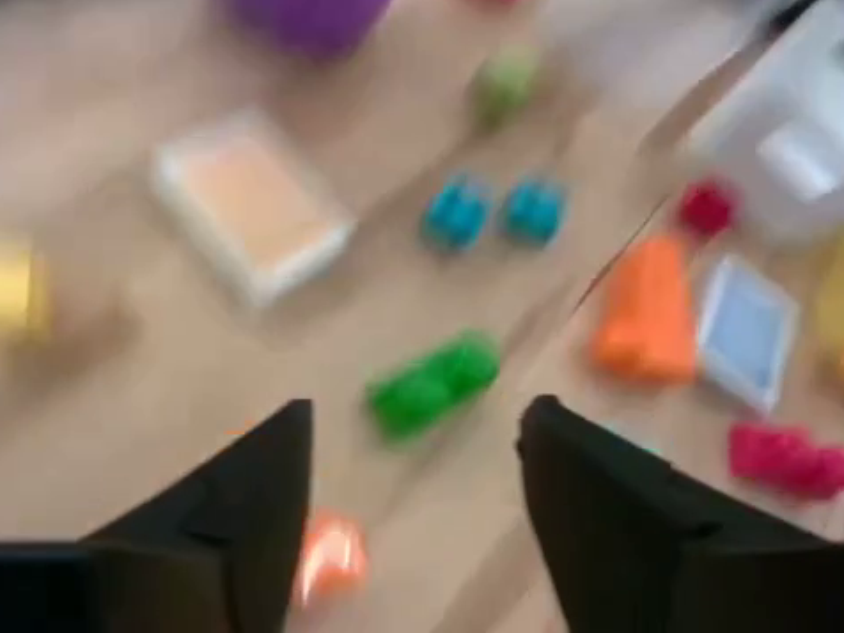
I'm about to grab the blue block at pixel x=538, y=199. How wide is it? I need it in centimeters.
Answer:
roughly 3.6 cm
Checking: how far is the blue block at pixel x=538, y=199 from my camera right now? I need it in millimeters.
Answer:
roughly 357 mm
